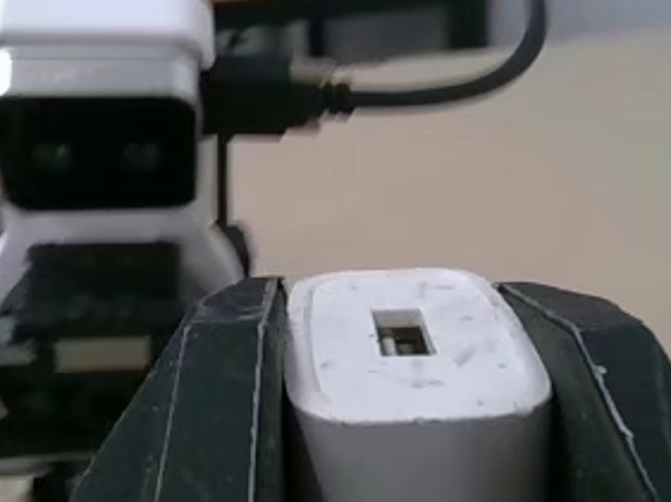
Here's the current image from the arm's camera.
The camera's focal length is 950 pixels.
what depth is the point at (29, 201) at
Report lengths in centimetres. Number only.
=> 18.4
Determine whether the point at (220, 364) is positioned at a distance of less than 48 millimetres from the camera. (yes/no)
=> no
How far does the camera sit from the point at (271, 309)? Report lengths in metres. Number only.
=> 0.082
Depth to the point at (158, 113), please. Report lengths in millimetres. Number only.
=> 170
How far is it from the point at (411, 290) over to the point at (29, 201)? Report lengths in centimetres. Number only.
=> 11.5
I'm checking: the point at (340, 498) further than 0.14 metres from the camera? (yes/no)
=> no
